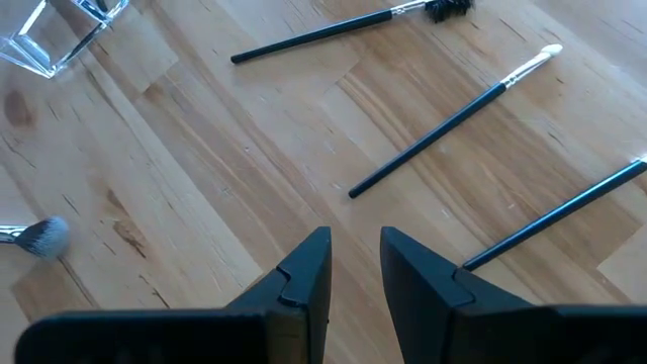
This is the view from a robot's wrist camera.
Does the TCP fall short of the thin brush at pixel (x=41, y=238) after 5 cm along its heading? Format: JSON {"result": true}
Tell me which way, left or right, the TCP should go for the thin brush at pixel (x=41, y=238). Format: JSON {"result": "left"}
